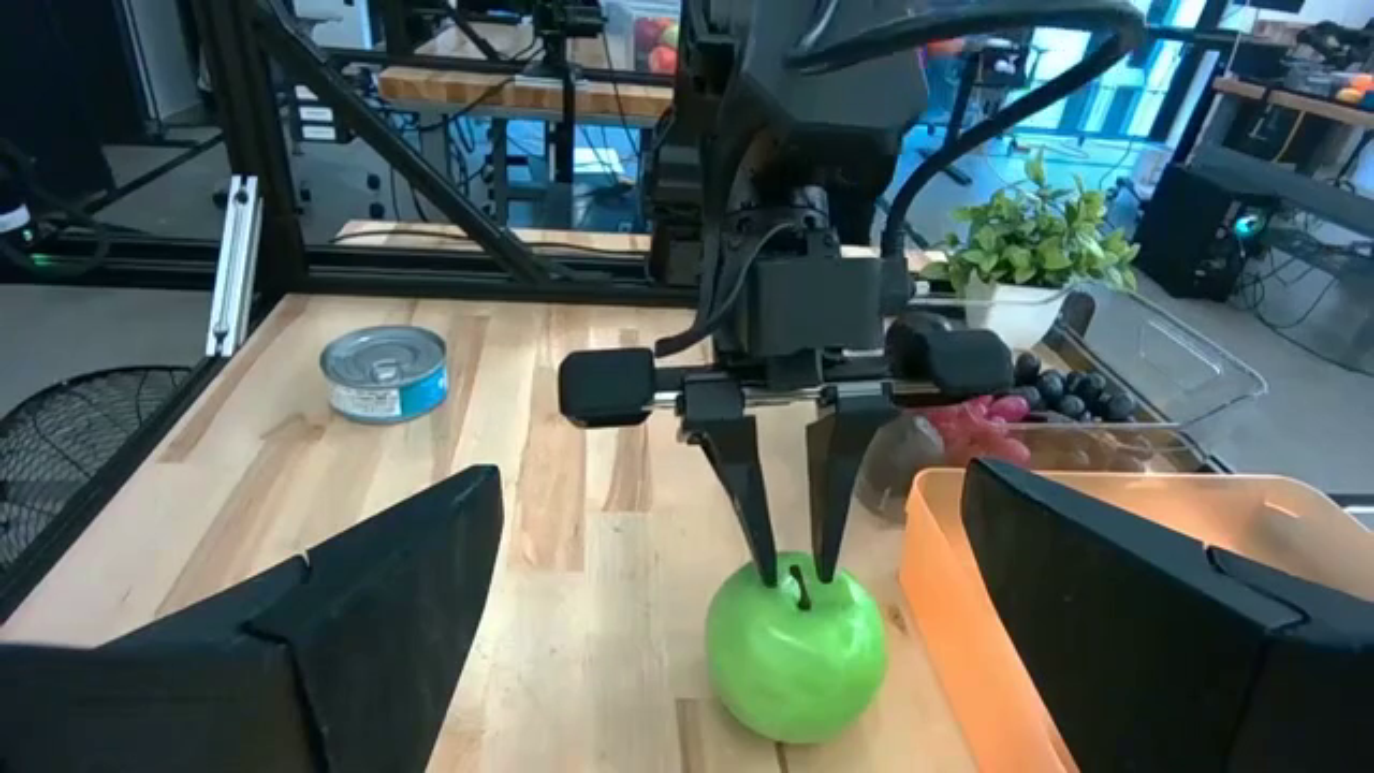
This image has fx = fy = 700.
Any idea how wide the can located at (383,363) is?
Answer:
approx. 0.079m
From where the camera stands, is the can located at (383,363) or the green apple located at (795,634) closer?
Answer:
the green apple
